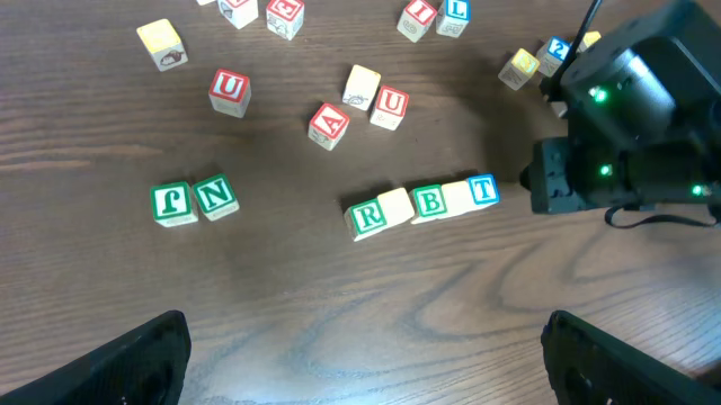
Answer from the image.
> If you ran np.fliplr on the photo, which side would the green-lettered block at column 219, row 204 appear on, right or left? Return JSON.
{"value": "right"}
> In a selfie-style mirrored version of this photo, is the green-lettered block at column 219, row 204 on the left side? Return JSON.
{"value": "no"}
